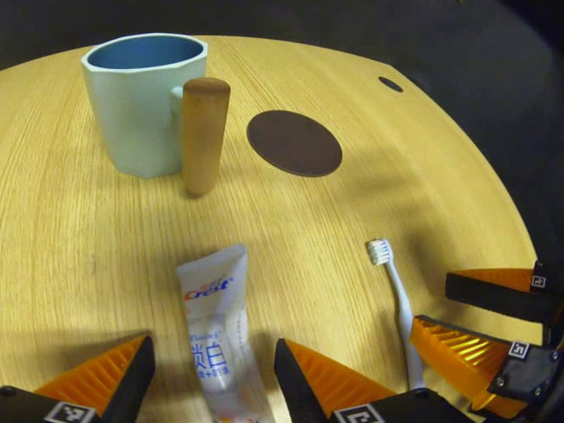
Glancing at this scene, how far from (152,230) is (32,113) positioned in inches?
8.96

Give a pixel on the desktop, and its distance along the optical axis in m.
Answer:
[6,204], 0.129 m

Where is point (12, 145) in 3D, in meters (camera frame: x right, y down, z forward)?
(-0.246, -0.084, 0.155)

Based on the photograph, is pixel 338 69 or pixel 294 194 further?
pixel 338 69

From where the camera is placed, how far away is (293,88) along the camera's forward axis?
299mm

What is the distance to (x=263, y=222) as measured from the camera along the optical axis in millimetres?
186

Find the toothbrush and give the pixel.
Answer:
(404,314)

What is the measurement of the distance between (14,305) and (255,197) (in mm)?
191

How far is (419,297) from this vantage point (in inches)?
7.82

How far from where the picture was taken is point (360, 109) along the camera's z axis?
0.321 metres

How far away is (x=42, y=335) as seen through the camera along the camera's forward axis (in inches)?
3.85

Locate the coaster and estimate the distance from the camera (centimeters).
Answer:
[294, 142], 23.8 centimeters

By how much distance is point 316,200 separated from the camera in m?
0.211

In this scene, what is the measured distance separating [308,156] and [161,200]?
130mm

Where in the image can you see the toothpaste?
(224, 357)

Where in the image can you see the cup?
(143,101)

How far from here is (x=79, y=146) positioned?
0.176 metres

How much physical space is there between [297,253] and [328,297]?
0.130 feet

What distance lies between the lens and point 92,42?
0.962ft

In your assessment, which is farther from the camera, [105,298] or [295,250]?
[295,250]

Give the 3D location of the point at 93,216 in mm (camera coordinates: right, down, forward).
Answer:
(-124, 1, 150)
